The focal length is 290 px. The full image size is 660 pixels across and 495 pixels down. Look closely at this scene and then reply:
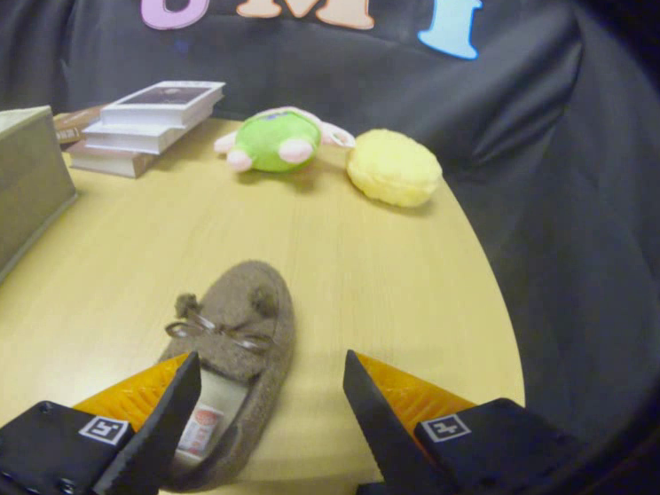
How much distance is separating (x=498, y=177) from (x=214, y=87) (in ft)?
2.668

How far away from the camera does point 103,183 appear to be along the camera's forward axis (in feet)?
1.123

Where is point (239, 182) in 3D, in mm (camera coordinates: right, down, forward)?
(-137, -116, 422)

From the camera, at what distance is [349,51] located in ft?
1.933

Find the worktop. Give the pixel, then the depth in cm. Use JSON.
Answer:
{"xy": [131, 272], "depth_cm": 26.5}

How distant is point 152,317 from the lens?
235mm

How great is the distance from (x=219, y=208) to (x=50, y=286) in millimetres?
255

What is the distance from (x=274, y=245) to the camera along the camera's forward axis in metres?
0.347

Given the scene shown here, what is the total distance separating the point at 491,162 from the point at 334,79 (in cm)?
51.8

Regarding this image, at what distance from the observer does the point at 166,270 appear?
0.280 metres

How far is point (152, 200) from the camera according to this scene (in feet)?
1.140

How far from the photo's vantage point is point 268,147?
0.397m

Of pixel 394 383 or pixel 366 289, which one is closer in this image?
pixel 394 383

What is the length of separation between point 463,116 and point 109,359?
893mm

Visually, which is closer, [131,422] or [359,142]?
[131,422]

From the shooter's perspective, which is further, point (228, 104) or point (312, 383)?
point (228, 104)

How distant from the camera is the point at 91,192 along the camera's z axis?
0.325m

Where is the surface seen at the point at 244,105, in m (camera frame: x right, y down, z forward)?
(-0.230, -0.476, 0.723)
